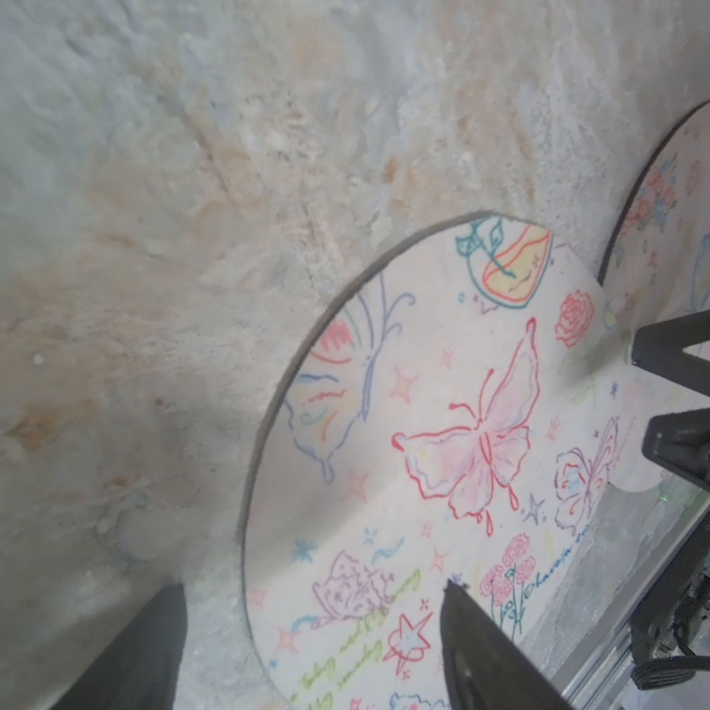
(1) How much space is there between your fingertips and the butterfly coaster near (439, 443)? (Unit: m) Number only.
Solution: 0.054
